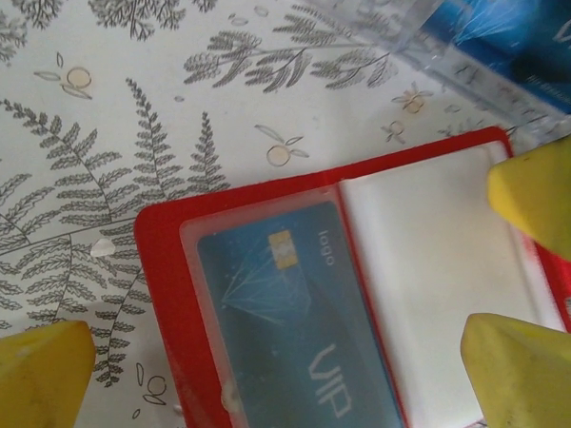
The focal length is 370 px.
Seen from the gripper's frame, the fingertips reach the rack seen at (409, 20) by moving 5.9 centimeters to the right, 7.2 centimeters up and 10.9 centimeters forward.
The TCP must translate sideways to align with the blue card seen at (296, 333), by 0.6 centimeters to the right.
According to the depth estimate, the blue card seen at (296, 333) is 11.1 centimeters from the camera.
